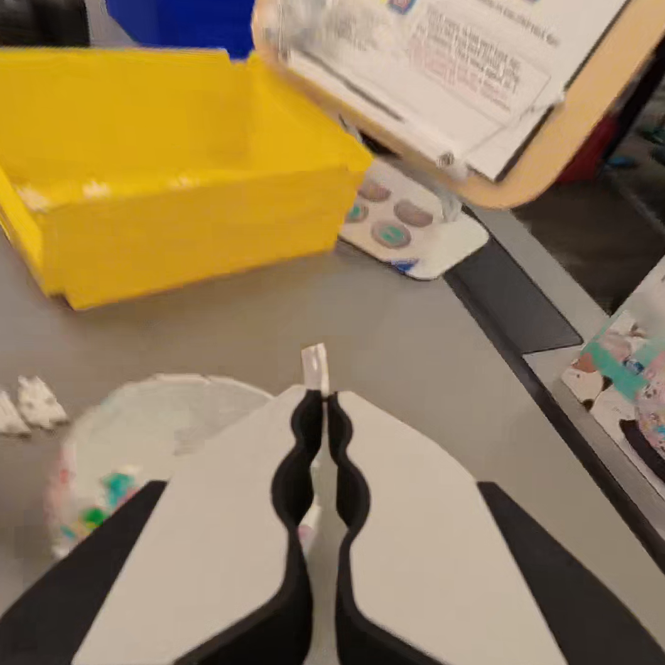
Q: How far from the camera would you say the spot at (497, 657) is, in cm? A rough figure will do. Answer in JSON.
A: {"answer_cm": 6}
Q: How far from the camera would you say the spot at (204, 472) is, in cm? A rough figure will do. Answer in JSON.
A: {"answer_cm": 9}
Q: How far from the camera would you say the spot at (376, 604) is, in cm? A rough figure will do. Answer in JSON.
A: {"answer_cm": 6}
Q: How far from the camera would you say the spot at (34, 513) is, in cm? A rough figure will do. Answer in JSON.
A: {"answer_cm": 29}
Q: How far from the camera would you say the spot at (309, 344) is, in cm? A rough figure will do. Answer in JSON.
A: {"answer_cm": 45}
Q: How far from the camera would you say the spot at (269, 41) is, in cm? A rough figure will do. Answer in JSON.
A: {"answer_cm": 55}
